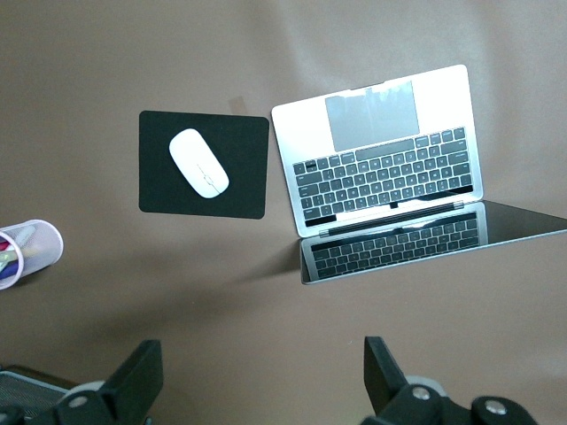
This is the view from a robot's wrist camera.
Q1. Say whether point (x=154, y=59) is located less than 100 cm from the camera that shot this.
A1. yes

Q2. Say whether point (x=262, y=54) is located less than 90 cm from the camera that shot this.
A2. yes

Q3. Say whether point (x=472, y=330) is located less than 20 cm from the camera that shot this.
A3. no

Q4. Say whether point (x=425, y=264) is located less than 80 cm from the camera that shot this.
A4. yes

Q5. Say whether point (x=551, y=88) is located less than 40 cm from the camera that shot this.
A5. no

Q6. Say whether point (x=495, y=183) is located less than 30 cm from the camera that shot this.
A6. no

